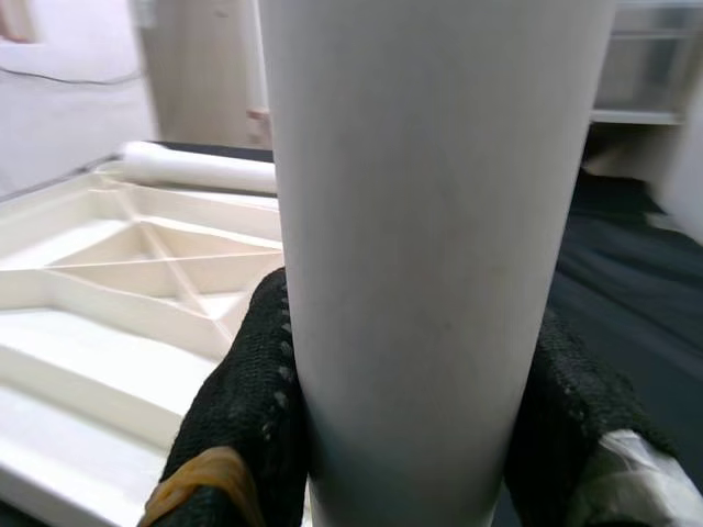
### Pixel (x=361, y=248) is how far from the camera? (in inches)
1.9 inches

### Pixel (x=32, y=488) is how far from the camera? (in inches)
8.1 inches

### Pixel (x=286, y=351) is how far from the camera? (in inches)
2.5 inches

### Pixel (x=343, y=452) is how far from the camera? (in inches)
2.4 inches

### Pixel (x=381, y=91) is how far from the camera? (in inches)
1.8 inches

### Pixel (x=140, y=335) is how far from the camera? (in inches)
11.4 inches

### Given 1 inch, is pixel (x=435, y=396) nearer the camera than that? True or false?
false

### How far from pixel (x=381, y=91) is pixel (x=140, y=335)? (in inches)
11.4 inches

